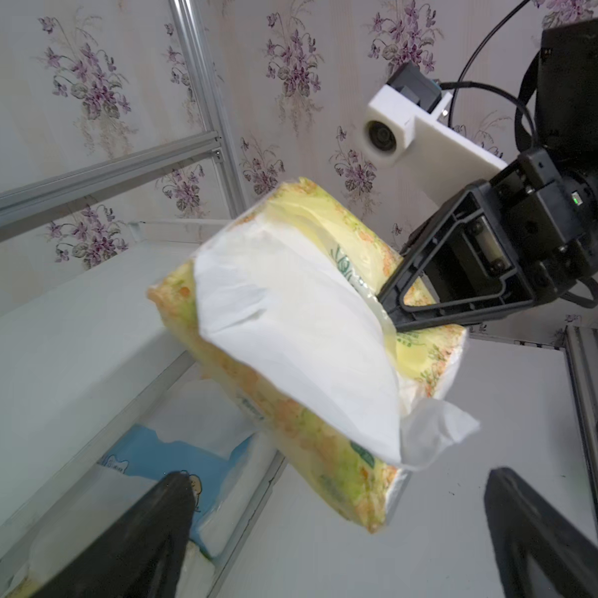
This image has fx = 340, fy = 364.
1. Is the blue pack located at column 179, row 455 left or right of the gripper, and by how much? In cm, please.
Left 13.4 cm
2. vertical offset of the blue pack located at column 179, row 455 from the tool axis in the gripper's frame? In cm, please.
Down 15.0 cm
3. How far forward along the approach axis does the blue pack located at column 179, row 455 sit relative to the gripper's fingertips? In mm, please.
130 mm
